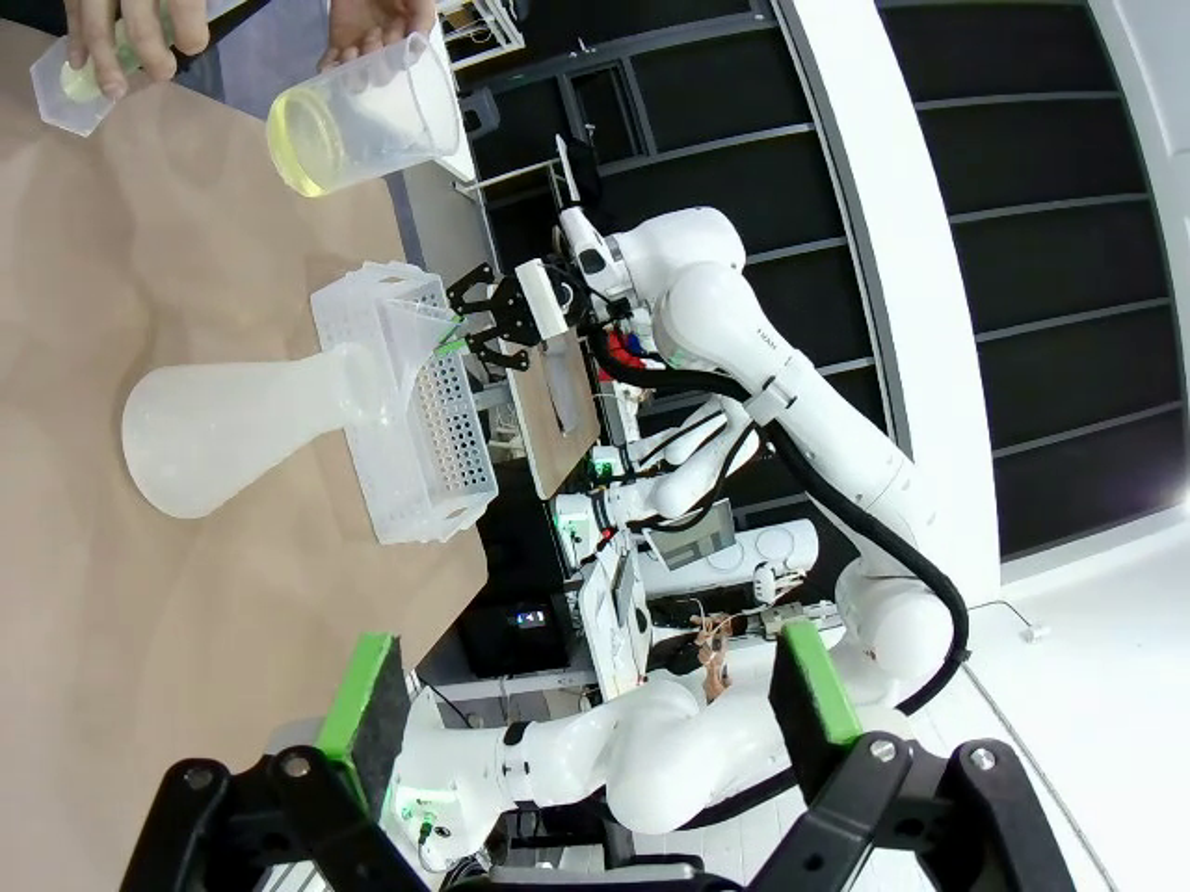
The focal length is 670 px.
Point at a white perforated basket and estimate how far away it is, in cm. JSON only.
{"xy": [423, 465], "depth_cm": 81.5}
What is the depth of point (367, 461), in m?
0.646
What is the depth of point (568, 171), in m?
4.064
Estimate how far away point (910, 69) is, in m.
3.821
